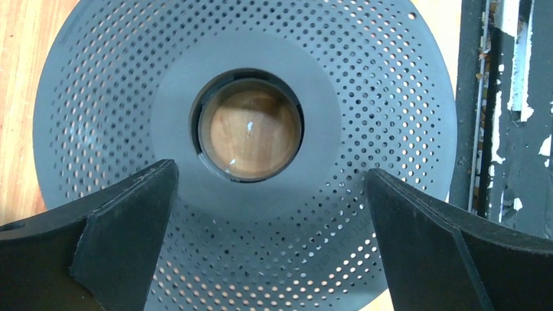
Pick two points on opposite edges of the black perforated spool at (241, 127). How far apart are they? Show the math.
Actual size ≈ 20.1 cm
Opposite edges: (34, 127), (454, 127)
Apparent size = 454 - 34 = 420 px
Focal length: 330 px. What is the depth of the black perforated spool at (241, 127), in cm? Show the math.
Distance = focal length · actual size / apparent size = 330 · 20.1 / 420 = 15.8 cm
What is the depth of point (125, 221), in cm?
10.1
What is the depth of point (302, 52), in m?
0.158
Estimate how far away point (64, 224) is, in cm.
7.6
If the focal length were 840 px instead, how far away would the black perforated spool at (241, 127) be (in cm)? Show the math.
Distance = focal length · actual size / apparent size = 840 · 20.1 / 420 = 40.2 cm
